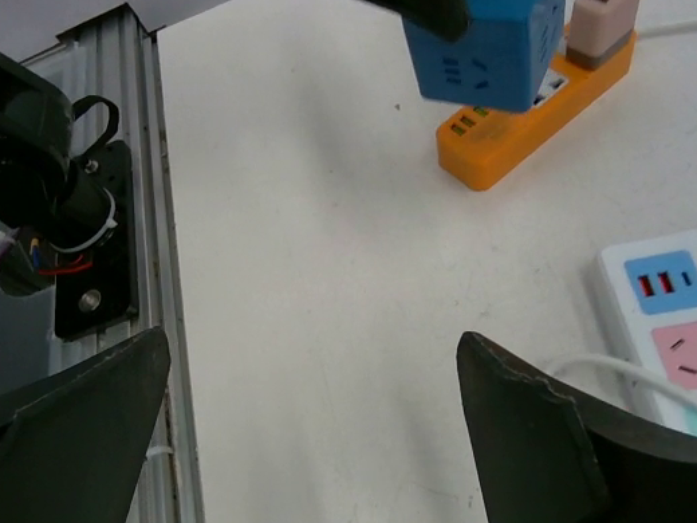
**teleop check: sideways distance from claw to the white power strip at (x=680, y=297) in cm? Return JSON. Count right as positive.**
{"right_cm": 19.0}

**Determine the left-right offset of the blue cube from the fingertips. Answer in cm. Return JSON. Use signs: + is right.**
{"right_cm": 7.9}

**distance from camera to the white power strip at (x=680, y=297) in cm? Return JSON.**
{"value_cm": 27.7}

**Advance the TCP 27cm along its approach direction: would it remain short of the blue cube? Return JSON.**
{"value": false}

